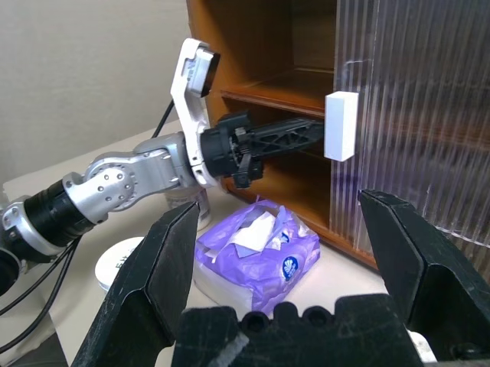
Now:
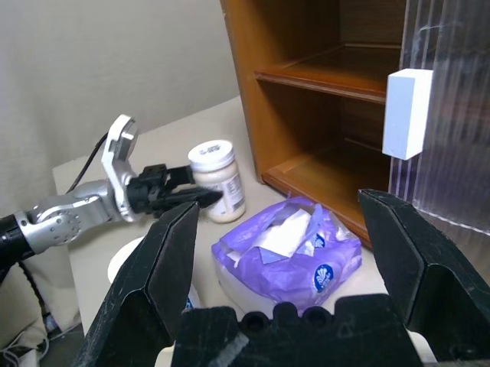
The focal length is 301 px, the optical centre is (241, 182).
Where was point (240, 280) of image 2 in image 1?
[218, 274]
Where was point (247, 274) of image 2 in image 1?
[225, 267]
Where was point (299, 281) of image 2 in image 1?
[270, 272]
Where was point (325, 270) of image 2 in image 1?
[291, 261]
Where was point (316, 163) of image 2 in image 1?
[275, 172]
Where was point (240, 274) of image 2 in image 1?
[219, 268]
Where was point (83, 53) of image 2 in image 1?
[36, 64]
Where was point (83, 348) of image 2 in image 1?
on the gripper
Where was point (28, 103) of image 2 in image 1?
out of view
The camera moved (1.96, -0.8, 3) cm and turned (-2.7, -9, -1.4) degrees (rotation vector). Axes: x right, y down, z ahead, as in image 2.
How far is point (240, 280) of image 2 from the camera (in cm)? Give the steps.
Same point in image 1: (218, 274)
Lens distortion: small
With the camera's turn undone = (218, 274) rotated by (2.7, 9, 1.4) degrees = (263, 259)
Disparity in x = 263 − 240 = 23 px
Pixels from centre = 263 − 241 = 22 px
Depth = (focal length × move right − pixels from centre × move ahead) ÷ disparity = (301 × 1.96 − 22 × 3) ÷ 23 = (589.96 − 66) ÷ 23 = 523.96 ÷ 23 = 22.8 cm
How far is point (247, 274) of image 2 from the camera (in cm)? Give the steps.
Same point in image 1: (225, 267)
Lens distortion: small
With the camera's turn undone = (225, 267) rotated by (2.7, 9, 1.4) degrees = (270, 252)
Disparity in x = 270 − 247 = 23 px
Pixels from centre = 270 − 241 = 29 px
Depth = (focal length × move right − pixels from centre × move ahead) ÷ disparity = (301 × 1.96 − 29 × 3) ÷ 23 = (589.96 − 87) ÷ 23 = 502.96 ÷ 23 = 21.9 cm
